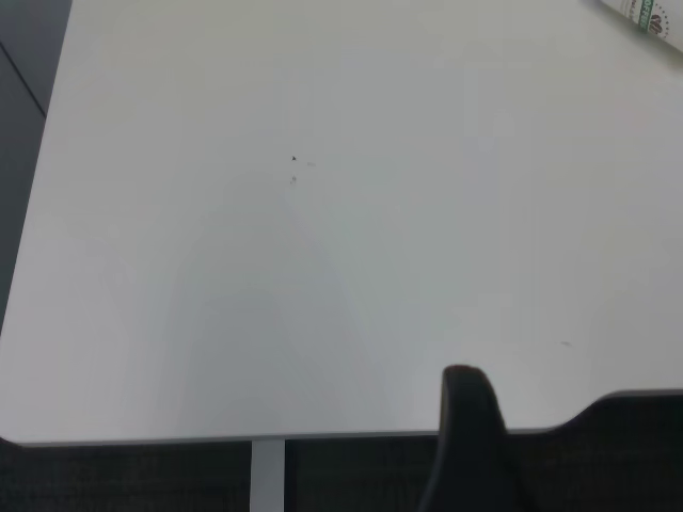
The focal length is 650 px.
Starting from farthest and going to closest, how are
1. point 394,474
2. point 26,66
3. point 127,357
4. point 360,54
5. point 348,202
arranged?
point 394,474, point 26,66, point 360,54, point 348,202, point 127,357

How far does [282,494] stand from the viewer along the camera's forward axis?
114.7cm

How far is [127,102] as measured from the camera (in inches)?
23.28

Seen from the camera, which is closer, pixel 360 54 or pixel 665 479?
pixel 360 54

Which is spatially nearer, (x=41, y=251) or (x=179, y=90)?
(x=41, y=251)

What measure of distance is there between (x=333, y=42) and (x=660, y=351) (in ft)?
1.289

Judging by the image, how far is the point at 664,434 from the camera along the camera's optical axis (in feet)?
4.057

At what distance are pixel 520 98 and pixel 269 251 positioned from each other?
268mm

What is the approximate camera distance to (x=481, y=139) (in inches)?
22.58

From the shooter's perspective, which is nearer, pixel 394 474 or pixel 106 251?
pixel 106 251

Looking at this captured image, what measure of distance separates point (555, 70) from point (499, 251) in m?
0.200

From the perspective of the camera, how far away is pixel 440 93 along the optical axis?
1.957 feet

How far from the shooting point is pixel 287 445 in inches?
48.86

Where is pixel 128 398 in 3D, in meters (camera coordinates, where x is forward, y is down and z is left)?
(0.472, 0.097, 0.158)

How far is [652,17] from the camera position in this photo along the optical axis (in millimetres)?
616

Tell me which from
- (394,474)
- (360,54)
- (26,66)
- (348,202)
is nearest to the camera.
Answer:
(348,202)

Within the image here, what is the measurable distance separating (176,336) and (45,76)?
828mm

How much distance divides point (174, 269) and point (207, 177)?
0.089 meters

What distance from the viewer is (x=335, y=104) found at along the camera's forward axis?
591 millimetres

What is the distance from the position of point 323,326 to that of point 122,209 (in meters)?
0.197

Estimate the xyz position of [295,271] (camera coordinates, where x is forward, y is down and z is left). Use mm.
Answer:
(516, 6, 43)

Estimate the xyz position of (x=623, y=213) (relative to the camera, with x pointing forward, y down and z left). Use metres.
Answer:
(0.540, -0.041, -0.225)

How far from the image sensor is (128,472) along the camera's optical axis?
1224 mm
